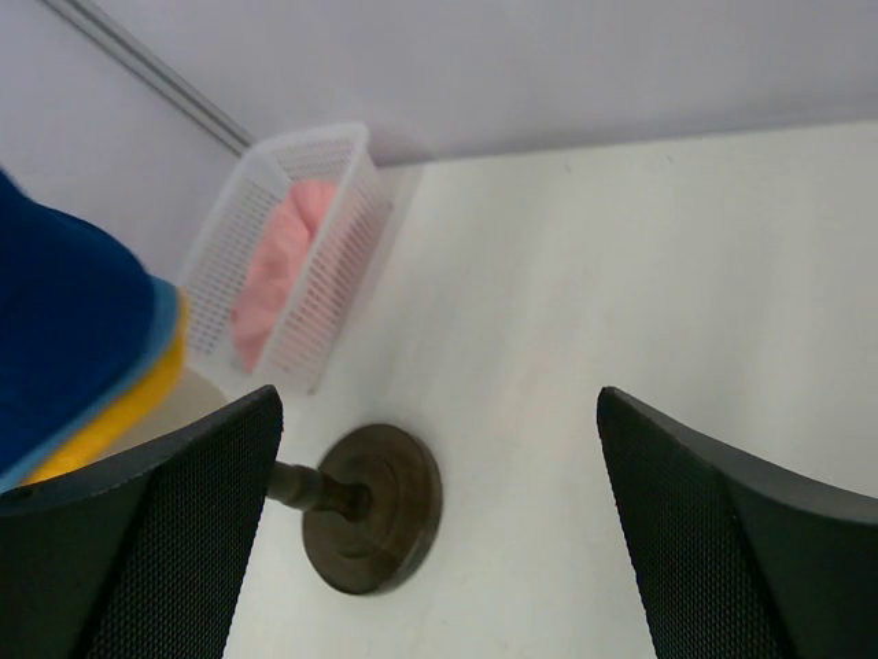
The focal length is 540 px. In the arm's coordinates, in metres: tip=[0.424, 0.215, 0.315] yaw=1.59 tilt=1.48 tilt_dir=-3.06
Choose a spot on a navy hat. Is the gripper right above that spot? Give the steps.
Navy hat: at (77, 302)
Going straight down, the gripper lands at: (680, 555)
Gap right in the picture ~ -0.171 m
Gap up in the picture ~ 0.074 m
Picture right, in the arm's axes = (cos(yaw), sin(yaw)) = (cos(1.59), sin(1.59)) = (-0.019, 1.000)
Picture up, in the arm's axes = (-sin(yaw), cos(yaw)) = (-1.000, -0.019)
Move = gap right * picture right + gap up * picture up = -0.171 * (-0.019, 1.000) + 0.074 * (-1.000, -0.019) = (-0.071, -0.172) m
New position = tip + move = (0.424, 0.215) + (-0.071, -0.172) = (0.353, 0.043) m
Length of the move = sqrt((-0.071)**2 + (-0.172)**2) = 0.186 m
Lined up (within 0.02 m)? 0.186 >= 0.02, so no
